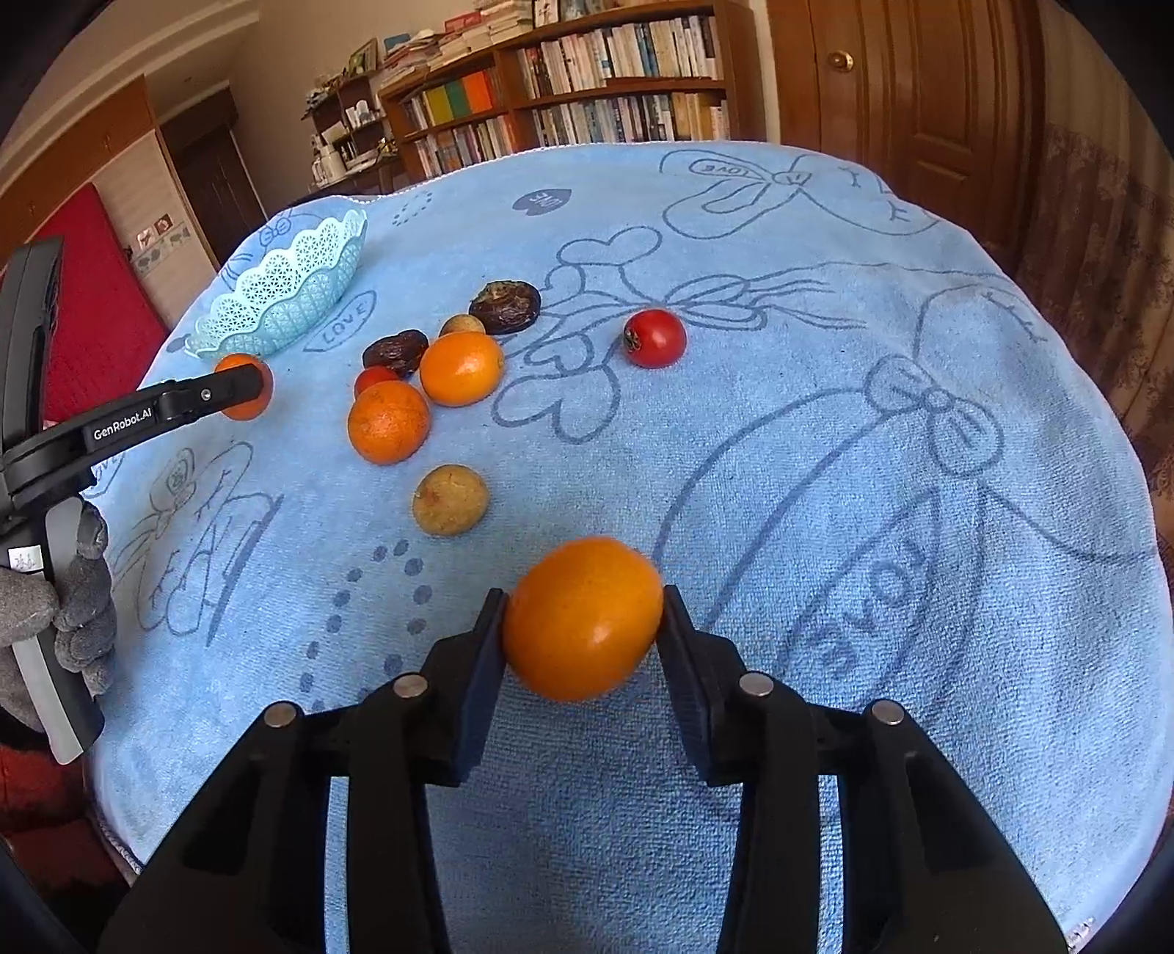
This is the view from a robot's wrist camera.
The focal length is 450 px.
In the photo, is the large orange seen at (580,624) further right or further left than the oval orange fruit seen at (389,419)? right
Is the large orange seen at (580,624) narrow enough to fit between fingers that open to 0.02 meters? nope
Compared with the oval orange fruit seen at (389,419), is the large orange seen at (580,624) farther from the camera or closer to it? closer
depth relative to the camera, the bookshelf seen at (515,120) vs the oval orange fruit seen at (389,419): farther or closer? farther
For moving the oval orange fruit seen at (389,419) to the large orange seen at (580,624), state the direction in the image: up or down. down
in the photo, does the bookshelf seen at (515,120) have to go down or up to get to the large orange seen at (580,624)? down
